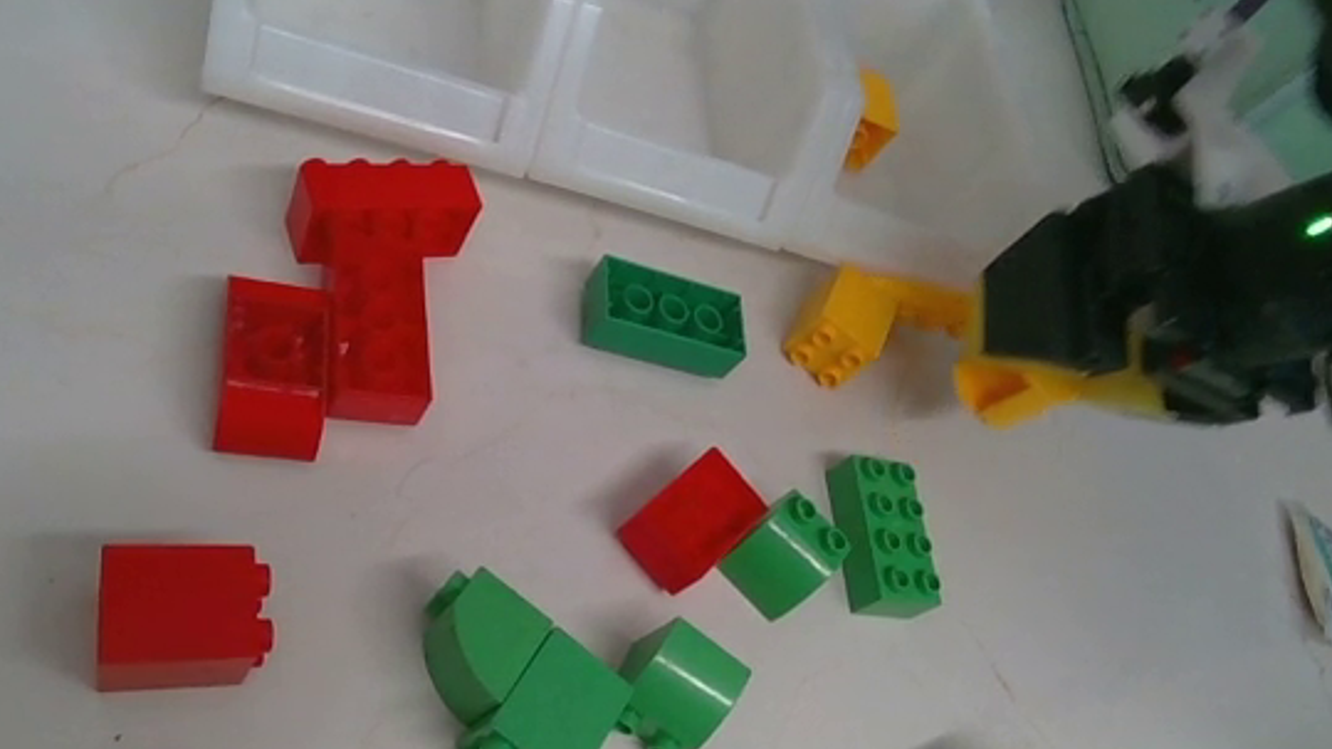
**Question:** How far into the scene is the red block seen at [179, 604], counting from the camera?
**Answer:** about 25.1 cm

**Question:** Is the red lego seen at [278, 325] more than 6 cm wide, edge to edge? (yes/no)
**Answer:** no

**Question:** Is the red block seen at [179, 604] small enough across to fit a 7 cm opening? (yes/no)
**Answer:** yes

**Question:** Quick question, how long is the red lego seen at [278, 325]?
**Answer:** about 5.8 cm

